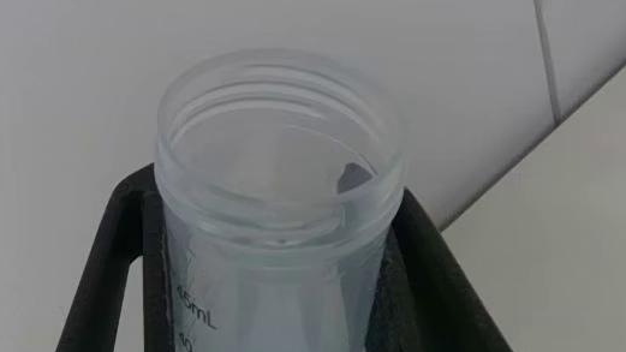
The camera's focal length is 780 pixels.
In this image, the depth of the spot at pixel (582, 119) is roughly 534 mm.
Checking the spot at pixel (458, 310) against the spot at pixel (625, 297), the farther from the camera turns out to be the spot at pixel (625, 297).
The picture puts the spot at pixel (618, 338) at a depth of 430 mm.
The distance from the camera to the spot at pixel (510, 43) is 494 mm.
Taking depth into account, the spot at pixel (458, 310) and the spot at pixel (22, 27) are 251 mm apart.
The spot at pixel (22, 27) lies at roughly 296 mm from the camera.
